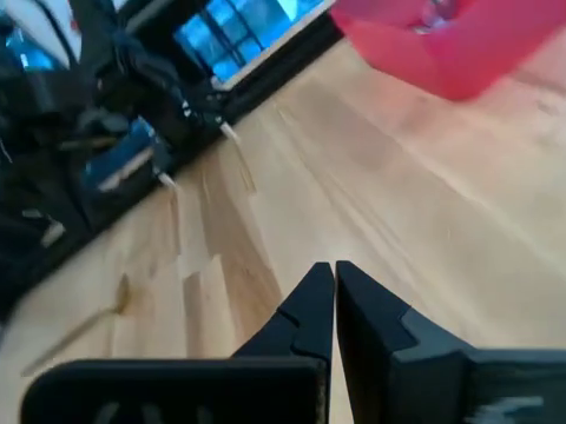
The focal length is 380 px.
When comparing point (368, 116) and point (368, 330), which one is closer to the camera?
point (368, 330)

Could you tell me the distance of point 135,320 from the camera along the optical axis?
362mm

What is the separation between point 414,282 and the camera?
215 mm

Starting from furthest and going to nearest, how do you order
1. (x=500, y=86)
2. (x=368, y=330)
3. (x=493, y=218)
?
1. (x=500, y=86)
2. (x=493, y=218)
3. (x=368, y=330)

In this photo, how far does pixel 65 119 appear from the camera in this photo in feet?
1.09

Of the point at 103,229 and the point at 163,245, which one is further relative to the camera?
the point at 103,229

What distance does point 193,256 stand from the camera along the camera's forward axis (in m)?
0.37

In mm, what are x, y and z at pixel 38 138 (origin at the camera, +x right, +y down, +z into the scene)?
(-203, -61, 323)

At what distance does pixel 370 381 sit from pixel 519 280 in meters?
0.15

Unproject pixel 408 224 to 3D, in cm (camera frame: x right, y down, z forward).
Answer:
(8.1, 0.8, 24.2)

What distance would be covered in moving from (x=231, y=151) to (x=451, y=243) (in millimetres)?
317

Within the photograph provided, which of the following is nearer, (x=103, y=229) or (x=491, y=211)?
(x=491, y=211)

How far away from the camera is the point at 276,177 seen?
374 millimetres

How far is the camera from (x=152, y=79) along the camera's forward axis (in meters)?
0.47

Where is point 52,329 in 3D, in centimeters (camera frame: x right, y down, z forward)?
(-27.1, 13.8, 45.5)

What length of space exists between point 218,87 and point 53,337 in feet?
1.37

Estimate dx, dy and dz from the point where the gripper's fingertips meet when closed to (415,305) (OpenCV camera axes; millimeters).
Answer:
(58, 32, 96)

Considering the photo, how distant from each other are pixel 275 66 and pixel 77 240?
37.7 centimetres

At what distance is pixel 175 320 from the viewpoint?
32.5 cm

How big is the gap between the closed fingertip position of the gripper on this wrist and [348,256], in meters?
0.15

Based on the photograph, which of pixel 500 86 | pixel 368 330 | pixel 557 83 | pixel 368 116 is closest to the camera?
pixel 368 330

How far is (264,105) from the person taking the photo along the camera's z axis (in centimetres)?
50.6

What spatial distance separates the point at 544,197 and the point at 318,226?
0.15 m

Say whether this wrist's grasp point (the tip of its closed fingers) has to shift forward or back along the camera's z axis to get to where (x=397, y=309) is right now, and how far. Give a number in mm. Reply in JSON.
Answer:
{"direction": "back", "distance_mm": 35}

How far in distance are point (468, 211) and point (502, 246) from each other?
0.03 metres

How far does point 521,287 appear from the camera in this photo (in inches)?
7.01

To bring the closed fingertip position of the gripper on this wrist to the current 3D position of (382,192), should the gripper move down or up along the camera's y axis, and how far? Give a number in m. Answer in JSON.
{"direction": "up", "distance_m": 0.033}
